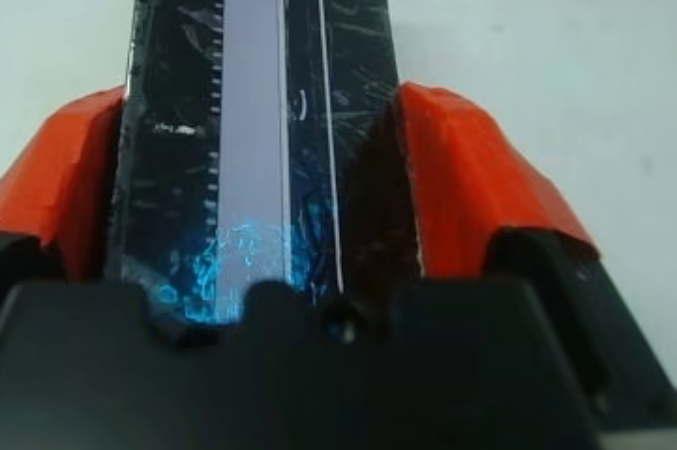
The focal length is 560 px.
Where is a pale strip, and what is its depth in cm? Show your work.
Position in the image: (255, 87)
Opposite edges: (220, 119), (288, 121)
Size in the image = sqrt((288 - 220)^2 + (121 - 119)^2) = 68 px
Physical size: about 1.3 cm
Distance from the camera = focal length * physical size / size in the image = 560 * 1.3 / 68 = 10.7 cm
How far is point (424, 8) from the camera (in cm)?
18.3
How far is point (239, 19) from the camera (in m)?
0.12
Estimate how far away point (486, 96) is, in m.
0.16
